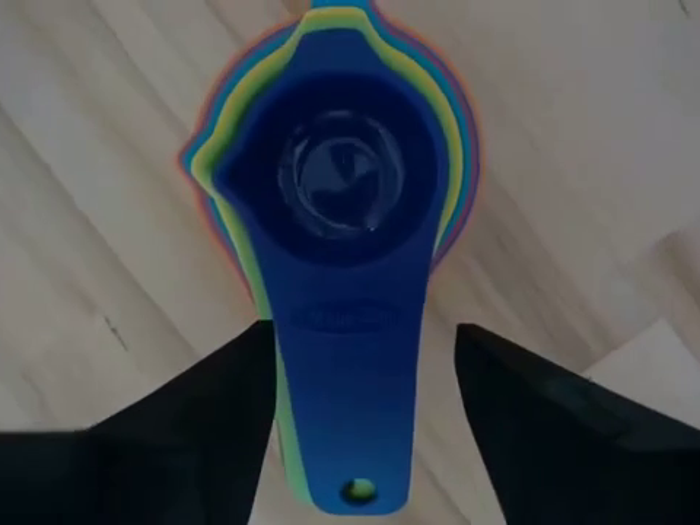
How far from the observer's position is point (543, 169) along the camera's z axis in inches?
7.28

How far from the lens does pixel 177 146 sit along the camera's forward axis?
187mm

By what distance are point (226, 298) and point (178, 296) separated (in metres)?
0.02

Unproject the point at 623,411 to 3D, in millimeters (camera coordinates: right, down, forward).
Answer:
(39, 21, 68)

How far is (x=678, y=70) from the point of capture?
181mm

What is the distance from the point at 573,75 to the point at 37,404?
25.8 cm

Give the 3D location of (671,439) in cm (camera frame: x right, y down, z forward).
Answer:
(4.1, 2.3, 6.1)

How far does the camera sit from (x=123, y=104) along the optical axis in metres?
0.19

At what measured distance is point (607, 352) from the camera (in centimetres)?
19.0

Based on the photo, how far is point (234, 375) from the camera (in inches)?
2.91

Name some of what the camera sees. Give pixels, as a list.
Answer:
- measuring cups (339, 174)
- stacked handles (346, 423)

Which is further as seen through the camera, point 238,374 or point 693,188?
point 693,188

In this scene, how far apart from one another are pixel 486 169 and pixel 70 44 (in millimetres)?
173

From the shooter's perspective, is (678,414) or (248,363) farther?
(678,414)

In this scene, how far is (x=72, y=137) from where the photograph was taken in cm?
18.8

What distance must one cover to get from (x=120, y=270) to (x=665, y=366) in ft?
0.73

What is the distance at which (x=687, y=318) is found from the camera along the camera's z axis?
188mm
